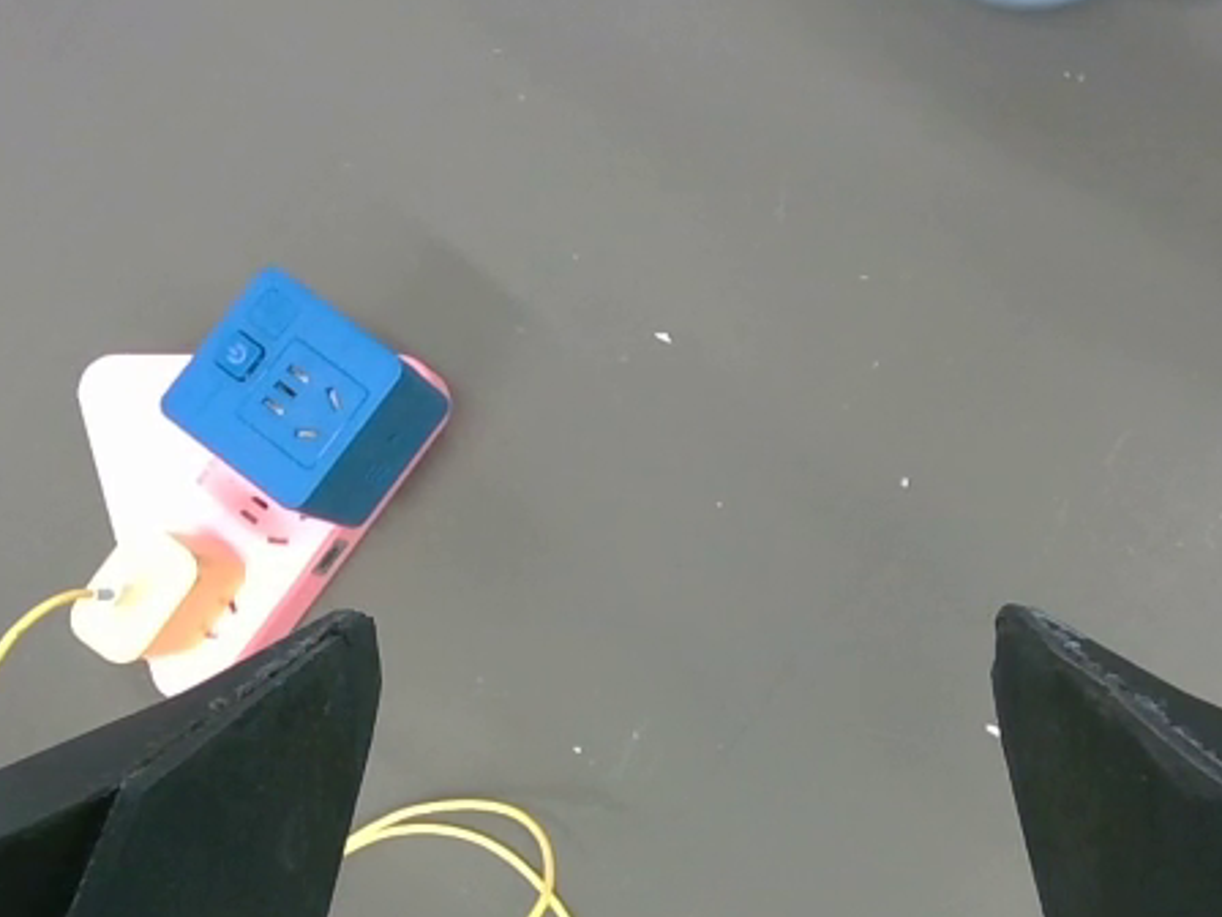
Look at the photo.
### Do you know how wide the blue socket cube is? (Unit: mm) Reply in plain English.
Looks like 78 mm.

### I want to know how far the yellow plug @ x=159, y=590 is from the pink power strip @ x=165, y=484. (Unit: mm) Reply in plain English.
The distance is about 62 mm.

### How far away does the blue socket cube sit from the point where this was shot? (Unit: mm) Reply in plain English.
Somewhere near 333 mm.

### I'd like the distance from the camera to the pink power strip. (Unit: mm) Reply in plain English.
About 388 mm.

